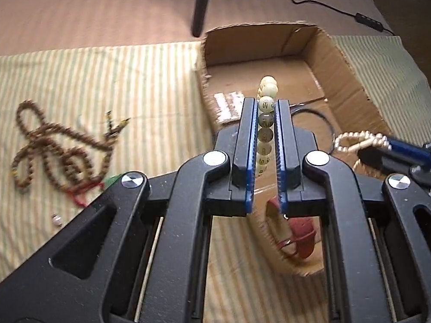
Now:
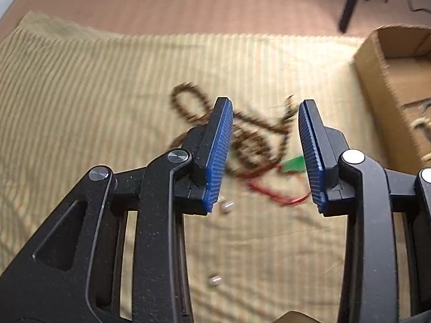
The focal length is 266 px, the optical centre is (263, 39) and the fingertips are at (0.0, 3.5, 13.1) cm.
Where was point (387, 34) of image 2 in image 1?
[224, 35]
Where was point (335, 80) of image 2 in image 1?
[172, 91]
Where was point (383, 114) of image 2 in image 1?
[215, 129]
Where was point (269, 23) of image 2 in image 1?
[114, 32]
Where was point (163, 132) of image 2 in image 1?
[9, 148]
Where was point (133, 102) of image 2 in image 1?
out of view
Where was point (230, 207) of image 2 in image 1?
[60, 221]
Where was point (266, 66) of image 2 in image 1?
[99, 80]
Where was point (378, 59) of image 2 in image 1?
[201, 67]
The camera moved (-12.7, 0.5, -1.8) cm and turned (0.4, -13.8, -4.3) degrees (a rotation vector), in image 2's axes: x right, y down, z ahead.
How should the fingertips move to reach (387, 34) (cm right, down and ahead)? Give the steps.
In image 1: (224, 35)
Lens distortion: too large to triangulate
Depth ≈ 31.8 cm
Right of the camera ≈ 16.1 cm
Down from the camera ≈ -0.7 cm
From the fingertips = (right, down, depth) - fingertips = (16.1, -0.7, 31.8) - (0.0, 3.5, 13.1) = (16.1, -4.2, 18.7) cm
Would the fingertips close on that exact spot? no
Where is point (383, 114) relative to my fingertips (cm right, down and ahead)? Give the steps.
In image 1: (215, 129)
Lens distortion: too large to triangulate
Depth ≈ 26.9 cm
Right of the camera ≈ 13.5 cm
Down from the camera ≈ 8.5 cm
From the fingertips = (right, down, depth) - fingertips = (13.5, 8.5, 26.9) - (0.0, 3.5, 13.1) = (13.5, 5.0, 13.8) cm
Would the fingertips close on that exact spot? no
